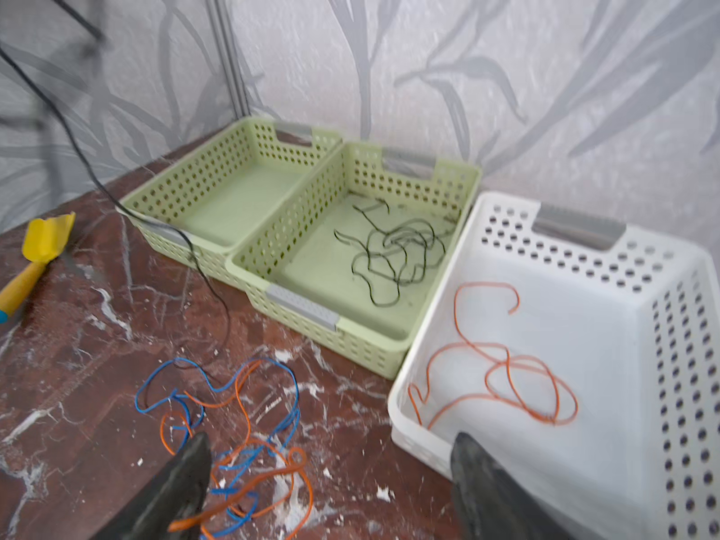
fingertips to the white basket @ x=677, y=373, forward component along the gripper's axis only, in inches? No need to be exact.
6 inches.

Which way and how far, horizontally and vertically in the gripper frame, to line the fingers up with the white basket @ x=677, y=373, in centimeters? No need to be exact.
31 centimeters to the right, 11 centimeters down.

